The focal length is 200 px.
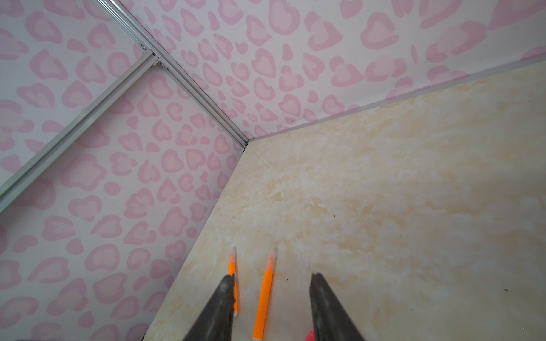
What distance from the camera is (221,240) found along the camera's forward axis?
1.710ft

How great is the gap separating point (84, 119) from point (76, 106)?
0.156ft

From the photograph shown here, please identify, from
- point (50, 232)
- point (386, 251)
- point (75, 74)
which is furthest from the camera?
point (75, 74)

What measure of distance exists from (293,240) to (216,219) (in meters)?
0.299

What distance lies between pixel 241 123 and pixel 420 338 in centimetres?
70.1

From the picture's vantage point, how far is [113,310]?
20.90 inches

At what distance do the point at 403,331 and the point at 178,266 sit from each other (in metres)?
0.636

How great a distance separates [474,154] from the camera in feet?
0.905

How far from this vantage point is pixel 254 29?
466mm

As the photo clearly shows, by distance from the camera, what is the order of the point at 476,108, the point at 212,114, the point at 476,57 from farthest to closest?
the point at 212,114 → the point at 476,57 → the point at 476,108

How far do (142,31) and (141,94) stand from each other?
6.67 inches

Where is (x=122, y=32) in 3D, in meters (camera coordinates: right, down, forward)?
(-0.433, -0.370, 0.571)

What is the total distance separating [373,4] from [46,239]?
2.696 ft

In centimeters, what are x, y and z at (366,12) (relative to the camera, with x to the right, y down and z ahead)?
(16.6, -26.4, 35.9)

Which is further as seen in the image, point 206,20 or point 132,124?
point 132,124

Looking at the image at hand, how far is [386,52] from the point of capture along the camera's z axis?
1.294ft

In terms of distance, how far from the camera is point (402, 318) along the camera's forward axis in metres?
0.227

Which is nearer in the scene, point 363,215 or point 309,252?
point 363,215

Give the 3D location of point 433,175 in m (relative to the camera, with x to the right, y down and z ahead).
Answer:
(0.233, 0.007, 0.293)

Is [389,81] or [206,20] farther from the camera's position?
[206,20]

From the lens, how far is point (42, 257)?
0.450 meters

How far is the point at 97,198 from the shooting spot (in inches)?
20.56

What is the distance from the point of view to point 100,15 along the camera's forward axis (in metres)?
0.539
